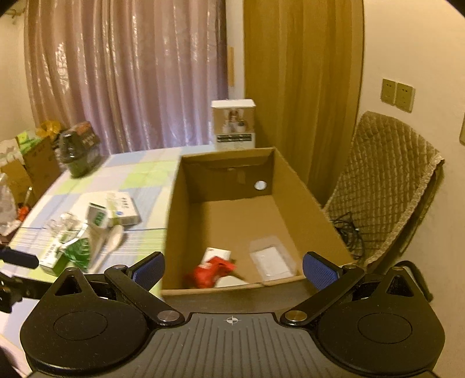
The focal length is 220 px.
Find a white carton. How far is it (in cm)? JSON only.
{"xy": [234, 125], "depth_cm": 63.3}
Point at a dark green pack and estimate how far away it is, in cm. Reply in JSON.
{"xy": [80, 153], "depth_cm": 61.8}
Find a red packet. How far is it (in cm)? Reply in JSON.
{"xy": [214, 272], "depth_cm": 30.7}
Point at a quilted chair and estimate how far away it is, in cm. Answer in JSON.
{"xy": [386, 186], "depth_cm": 57.6}
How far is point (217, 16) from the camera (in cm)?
108.7
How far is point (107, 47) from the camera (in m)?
1.078
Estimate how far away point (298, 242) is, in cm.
38.1
